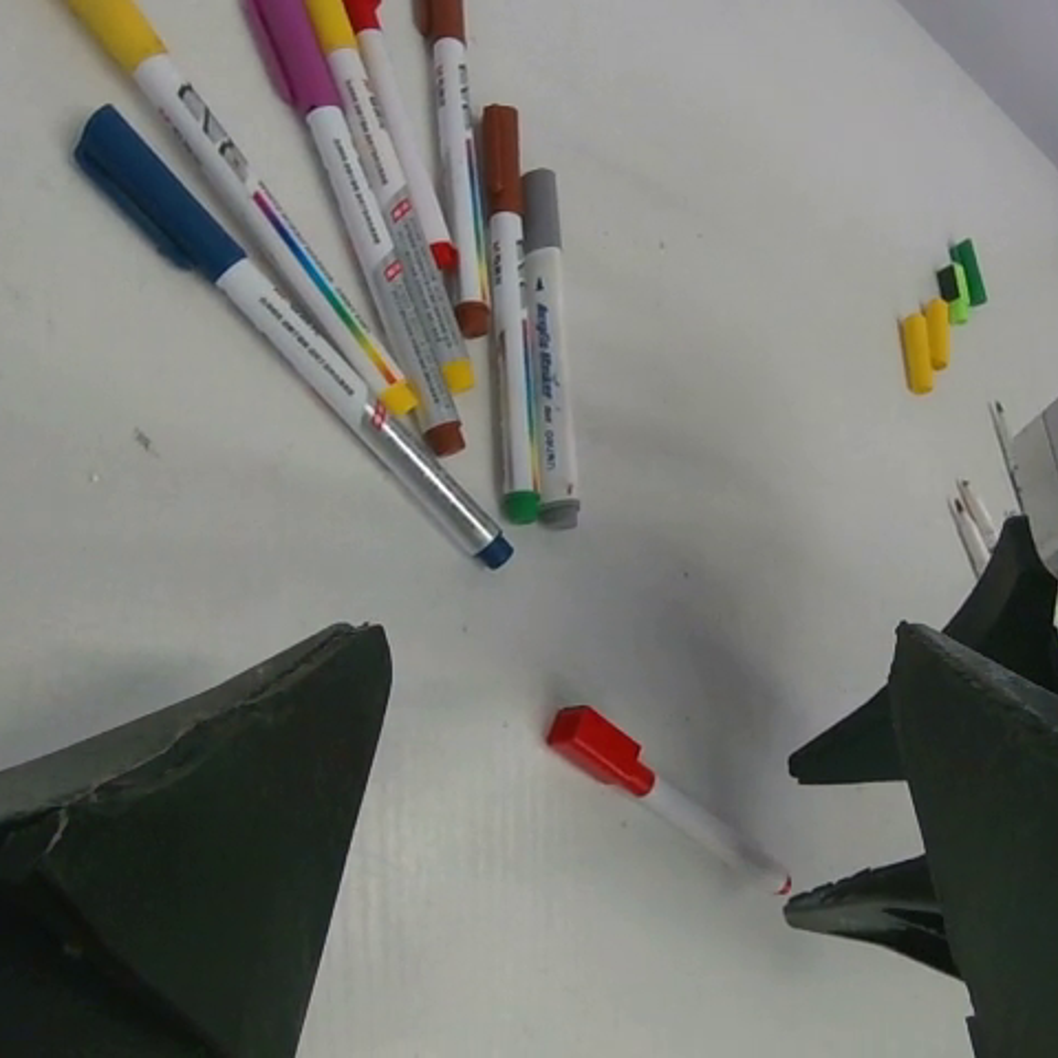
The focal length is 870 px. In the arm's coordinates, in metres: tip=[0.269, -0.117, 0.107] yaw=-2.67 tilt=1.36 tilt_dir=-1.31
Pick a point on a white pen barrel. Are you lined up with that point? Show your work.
White pen barrel: at (668, 803)
Spot straight below the gripper: (382, 714)
Gap right in the image ≈ 0.096 m
Gap up in the image ≈ -0.014 m
Image right, in the arm's axes = (cos(yaw), sin(yaw)) = (cos(-2.67), sin(-2.67)) = (-0.891, -0.454)
Image up, in the arm's axes = (-sin(yaw), cos(yaw)) = (0.454, -0.891)
Move = gap right × image right + gap up × image up = 0.096 × (-0.891, -0.454) + (-0.014) × (0.454, -0.891) = (-0.092, -0.031) m
Goal = tip + move = (0.269, -0.117) + (-0.092, -0.031) = (0.177, -0.148) m
Length of the move = √((-0.092)² + (-0.031)²) = 0.097 m
Lined up (within 0.02 m)? 0.097 ≥ 0.02, so no
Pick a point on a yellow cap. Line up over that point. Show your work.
Yellow cap: at (131, 34)
Spot straight below the gripper: (382, 714)
Gap right in the image ≈ -0.091 m
Gap up in the image ≈ 0.144 m
Image right, in the arm's axes = (cos(yaw), sin(yaw)) = (cos(-2.67), sin(-2.67)) = (-0.891, -0.454)
Image up, in the arm's axes = (-sin(yaw), cos(yaw)) = (0.454, -0.891)
Move = gap right × image right + gap up × image up = -0.091 × (-0.891, -0.454) + 0.144 × (0.454, -0.891) = (0.146, -0.087) m
Goal = tip + move = (0.269, -0.117) + (0.146, -0.087) = (0.415, -0.204) m
Length of the move = √(0.146² + (-0.087)²) = 0.170 m
Lined up before the move (within 0.02 m)? 0.170 ≥ 0.02, so no
